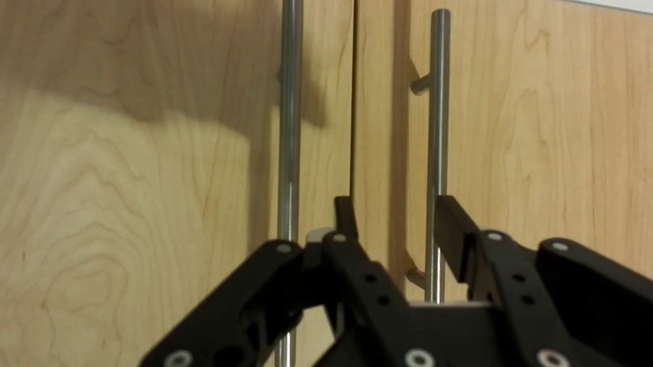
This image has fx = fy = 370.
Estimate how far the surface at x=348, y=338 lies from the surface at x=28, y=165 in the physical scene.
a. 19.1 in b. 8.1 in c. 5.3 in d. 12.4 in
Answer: b. 8.1 in
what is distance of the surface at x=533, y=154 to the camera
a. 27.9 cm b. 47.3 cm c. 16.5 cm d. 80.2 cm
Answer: a. 27.9 cm
